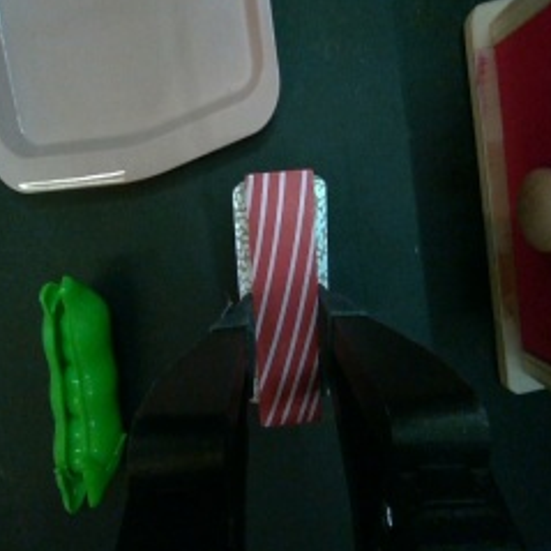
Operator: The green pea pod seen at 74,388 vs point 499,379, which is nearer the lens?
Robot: The green pea pod seen at 74,388
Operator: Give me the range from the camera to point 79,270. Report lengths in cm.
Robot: 16.9cm
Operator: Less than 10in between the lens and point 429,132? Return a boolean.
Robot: True
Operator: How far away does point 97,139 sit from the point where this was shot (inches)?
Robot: 6.4in
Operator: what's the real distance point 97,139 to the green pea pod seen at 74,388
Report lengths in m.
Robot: 0.083m
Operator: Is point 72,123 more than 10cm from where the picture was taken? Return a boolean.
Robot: True
